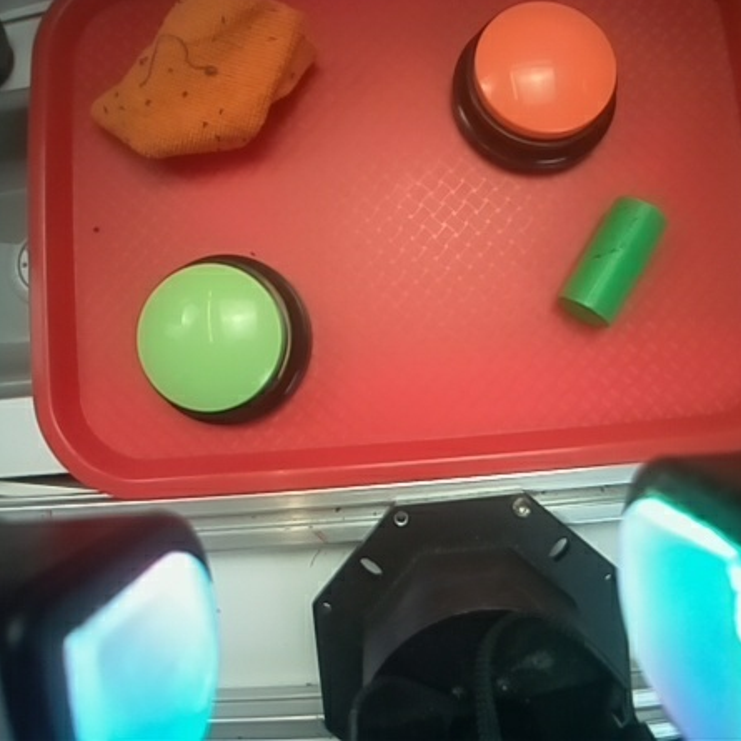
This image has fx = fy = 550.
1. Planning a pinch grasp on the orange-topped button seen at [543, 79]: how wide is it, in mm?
71 mm
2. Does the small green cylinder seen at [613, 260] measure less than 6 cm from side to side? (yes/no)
yes
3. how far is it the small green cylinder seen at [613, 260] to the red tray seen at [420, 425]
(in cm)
13.0 cm
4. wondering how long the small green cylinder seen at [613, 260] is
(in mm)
69 mm
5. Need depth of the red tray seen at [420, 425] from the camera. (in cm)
29.2 cm
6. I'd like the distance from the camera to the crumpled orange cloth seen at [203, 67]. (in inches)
10.2 in
